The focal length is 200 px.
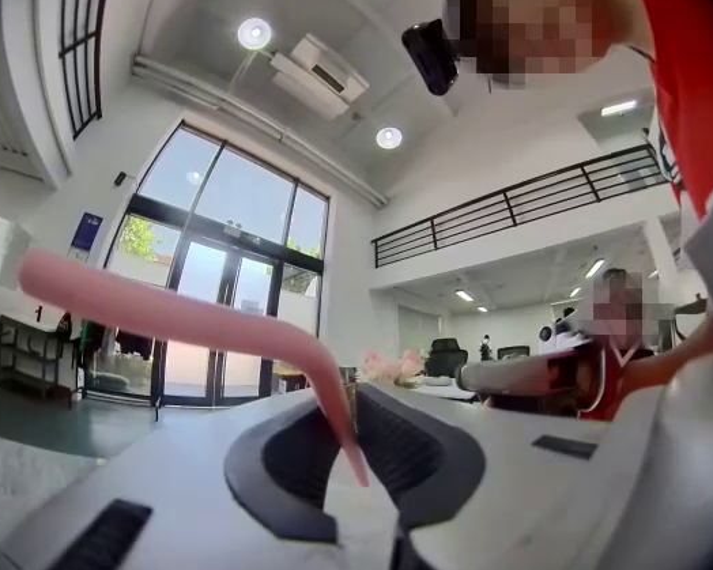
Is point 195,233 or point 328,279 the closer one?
point 195,233

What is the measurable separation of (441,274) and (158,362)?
16.223 ft

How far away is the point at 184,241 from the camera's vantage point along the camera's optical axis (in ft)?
8.213

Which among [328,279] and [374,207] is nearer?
[328,279]

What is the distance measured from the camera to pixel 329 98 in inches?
120.89

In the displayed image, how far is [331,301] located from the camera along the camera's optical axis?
13.437 feet

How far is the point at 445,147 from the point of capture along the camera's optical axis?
4.396 m

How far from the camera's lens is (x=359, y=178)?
4848 mm

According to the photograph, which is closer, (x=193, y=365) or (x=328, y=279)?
(x=193, y=365)

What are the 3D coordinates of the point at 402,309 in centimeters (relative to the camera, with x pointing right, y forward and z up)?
(138.0, 614.9, -73.5)

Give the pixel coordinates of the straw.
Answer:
(163, 313)

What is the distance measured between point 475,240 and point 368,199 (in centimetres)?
314.5

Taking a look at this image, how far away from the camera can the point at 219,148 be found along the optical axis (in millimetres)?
3019

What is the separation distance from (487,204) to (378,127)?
318.0 cm

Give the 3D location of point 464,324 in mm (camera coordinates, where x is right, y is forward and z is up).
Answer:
(4233, 7578, -1519)

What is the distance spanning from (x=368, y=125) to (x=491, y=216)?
140.00 inches

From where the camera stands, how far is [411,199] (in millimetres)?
4929

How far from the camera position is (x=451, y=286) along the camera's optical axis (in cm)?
527.8
